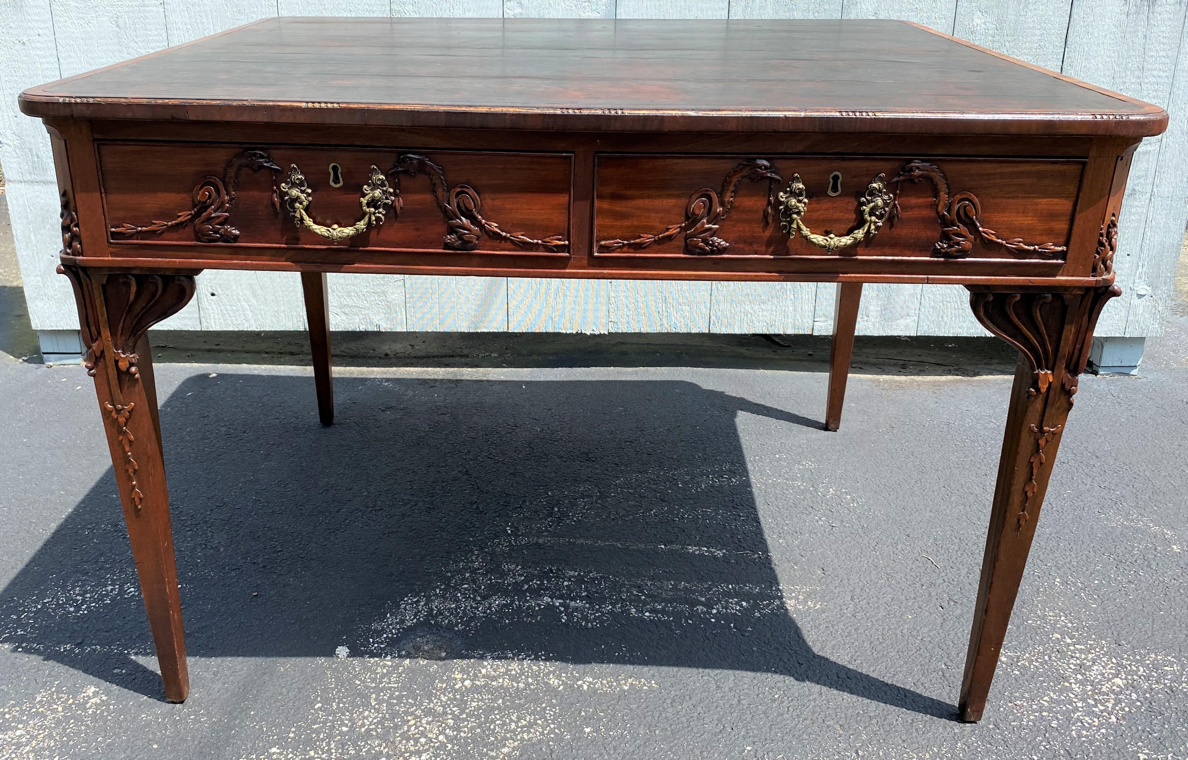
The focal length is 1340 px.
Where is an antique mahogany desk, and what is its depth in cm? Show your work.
Pixel: (594, 201)
Endpoints: (62, 193), (1118, 209)
Size in the image = sqrt((1118 - 62)**2 + (209 - 193)**2) = 1056 px
Actual size ~ 128.9 cm
Depth = focal length * actual size / size in the image = 1340 * 128.9 / 1056 = 163.6 cm
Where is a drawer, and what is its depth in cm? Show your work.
Pixel: (836, 208)
Endpoints: (598, 204), (1072, 208)
Size in the image = sqrt((1072 - 598)**2 + (208 - 204)**2) = 474 px
Actual size ~ 57.0 cm
Depth = focal length * actual size / size in the image = 1340 * 57.0 / 474 = 161.1 cm
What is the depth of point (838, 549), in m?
2.24
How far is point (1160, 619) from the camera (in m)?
2.04
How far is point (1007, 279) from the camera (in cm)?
162.1
